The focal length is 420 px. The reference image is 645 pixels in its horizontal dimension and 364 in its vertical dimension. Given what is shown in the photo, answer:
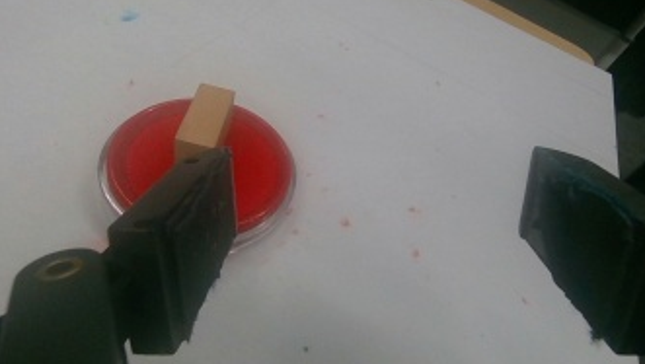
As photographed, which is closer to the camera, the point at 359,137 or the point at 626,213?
the point at 626,213

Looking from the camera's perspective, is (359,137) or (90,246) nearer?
(90,246)

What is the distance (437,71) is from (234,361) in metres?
0.247

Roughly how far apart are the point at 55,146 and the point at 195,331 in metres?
0.102

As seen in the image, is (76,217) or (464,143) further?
(464,143)

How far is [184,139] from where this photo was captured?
157 millimetres

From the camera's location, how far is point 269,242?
183mm

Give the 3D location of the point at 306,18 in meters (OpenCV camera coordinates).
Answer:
(-0.011, -0.121, 0.308)

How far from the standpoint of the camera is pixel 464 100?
298 mm

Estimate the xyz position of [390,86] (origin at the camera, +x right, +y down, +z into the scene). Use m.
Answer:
(0.047, -0.065, 0.282)

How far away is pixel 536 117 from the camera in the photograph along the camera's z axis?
31.0cm

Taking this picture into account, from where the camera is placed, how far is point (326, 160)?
0.223m

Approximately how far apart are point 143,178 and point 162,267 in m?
0.111

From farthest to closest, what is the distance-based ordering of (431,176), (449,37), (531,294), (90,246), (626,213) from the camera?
(449,37)
(431,176)
(531,294)
(90,246)
(626,213)

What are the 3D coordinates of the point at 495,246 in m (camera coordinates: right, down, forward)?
(0.091, 0.033, 0.217)

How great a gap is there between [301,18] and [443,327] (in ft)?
0.758

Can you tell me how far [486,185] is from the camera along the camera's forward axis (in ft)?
0.806

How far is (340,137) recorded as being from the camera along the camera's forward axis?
0.237m

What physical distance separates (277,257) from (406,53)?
205 millimetres

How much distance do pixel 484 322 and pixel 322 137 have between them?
122 millimetres

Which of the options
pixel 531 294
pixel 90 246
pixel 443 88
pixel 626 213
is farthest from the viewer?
pixel 443 88

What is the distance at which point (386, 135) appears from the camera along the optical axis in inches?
9.83

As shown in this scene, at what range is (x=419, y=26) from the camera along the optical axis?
1.149ft
